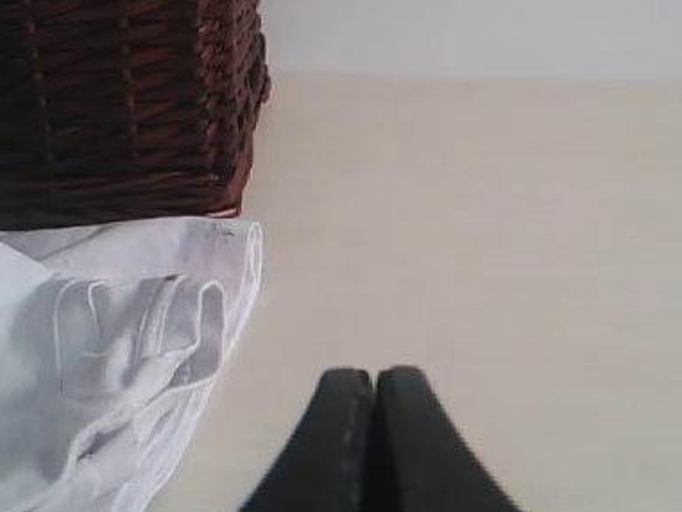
the spot at pixel (276,120) or the spot at pixel (204,124) in front: the spot at pixel (204,124)
front-most of the spot at pixel (178,486), the spot at pixel (238,255): the spot at pixel (178,486)
sensor-to-spot at pixel (242,444) distance: 36.4 centimeters
camera-to-spot at pixel (468,199) distance: 52.4 centimeters
the spot at pixel (657,494) depth (from camera): 34.7 centimeters
3D distance between the spot at pixel (242,444) and the spot at pixel (276,120): 29.6 centimeters
